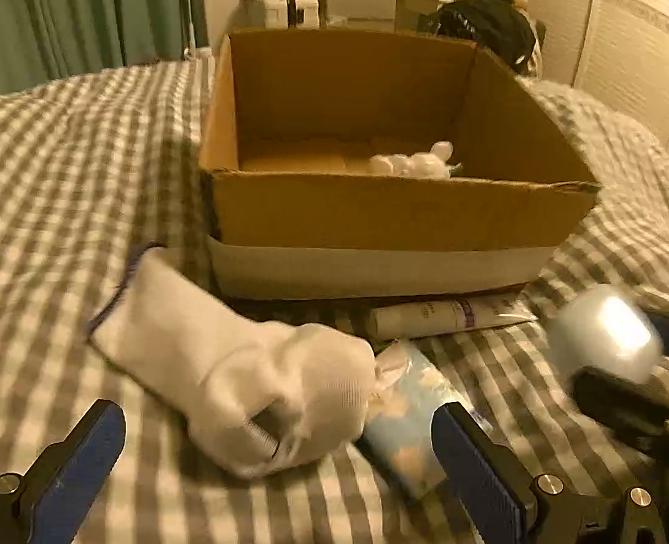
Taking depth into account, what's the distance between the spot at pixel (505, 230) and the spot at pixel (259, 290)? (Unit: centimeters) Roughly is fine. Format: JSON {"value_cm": 13}
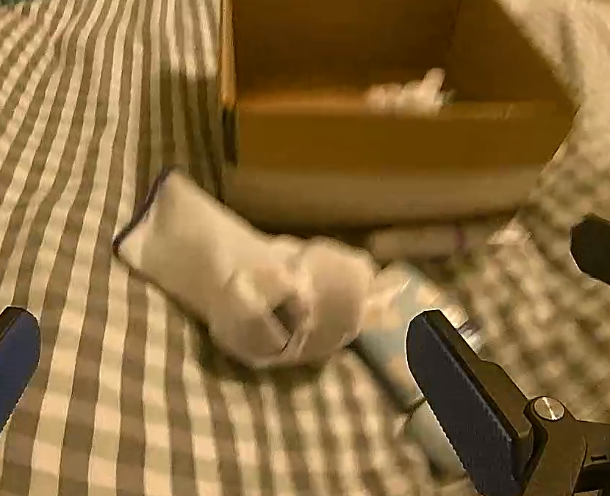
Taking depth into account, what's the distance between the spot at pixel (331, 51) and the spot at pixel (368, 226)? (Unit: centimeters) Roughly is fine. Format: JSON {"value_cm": 18}
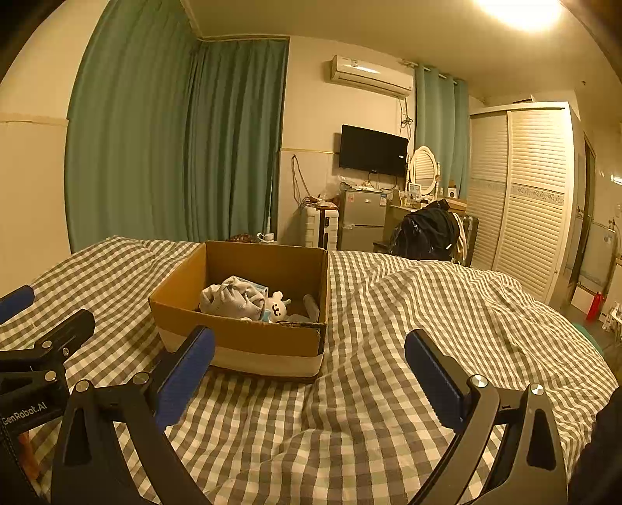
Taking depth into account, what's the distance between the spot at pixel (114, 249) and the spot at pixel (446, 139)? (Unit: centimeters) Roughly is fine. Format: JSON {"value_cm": 302}
